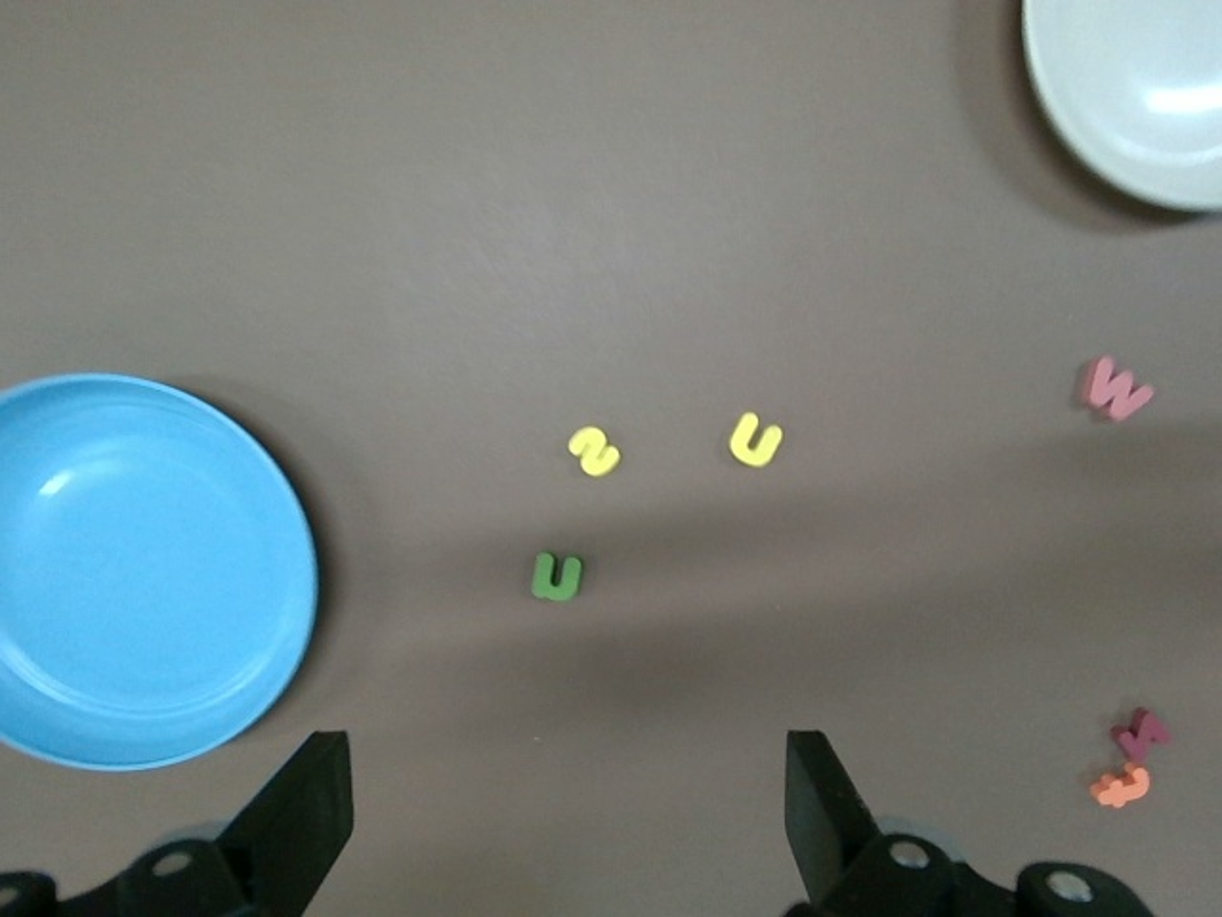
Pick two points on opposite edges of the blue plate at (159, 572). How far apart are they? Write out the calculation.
True size ≈ 19.3 cm
Edge pixels: (158, 384), (158, 765)
Apparent size = 765 − 384 = 381 px
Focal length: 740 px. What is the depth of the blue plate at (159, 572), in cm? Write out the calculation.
Depth = focal length × true size / apparent size = 740 × 19.3 / 381 = 37.5 cm
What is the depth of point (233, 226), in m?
0.366
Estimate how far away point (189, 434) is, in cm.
36.9
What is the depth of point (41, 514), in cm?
37.2
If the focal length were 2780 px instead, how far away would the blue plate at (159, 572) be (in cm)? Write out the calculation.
Depth = focal length × true size / apparent size = 2780 × 19.3 / 381 = 140.8 cm
